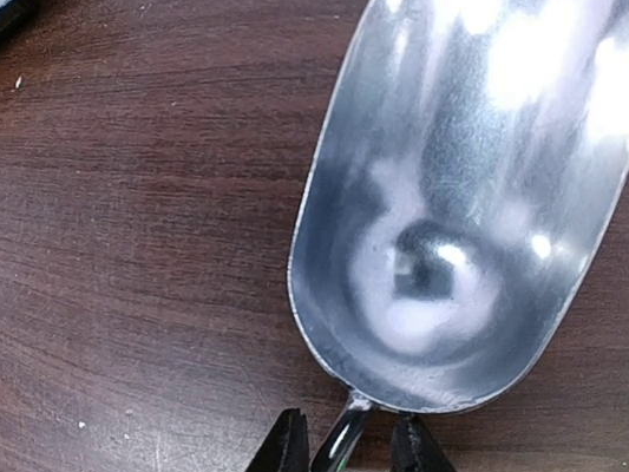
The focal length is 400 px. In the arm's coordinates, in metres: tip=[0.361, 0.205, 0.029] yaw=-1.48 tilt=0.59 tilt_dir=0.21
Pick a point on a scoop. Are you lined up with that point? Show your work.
Scoop: at (413, 290)
Spot straight below the gripper: (353, 405)
Gap right in the picture: about 0.015 m
Gap up in the picture: about 0.036 m
Picture right, in the arm's axes = (cos(yaw), sin(yaw)) = (cos(-1.48), sin(-1.48)) = (0.091, -0.996)
Picture up, in the arm's axes = (-sin(yaw), cos(yaw)) = (0.996, 0.091)
Move = gap right * picture right + gap up * picture up = 0.015 * (0.091, -0.996) + 0.036 * (0.996, 0.091) = (0.037, -0.012) m
Goal = tip + move = (0.361, 0.205) + (0.037, -0.012) = (0.398, 0.193) m
Distance to move = sqrt(0.037^2 + (-0.012)^2) = 0.039 m
Lined up (within 0.02 m)? 0.039 >= 0.02, so no
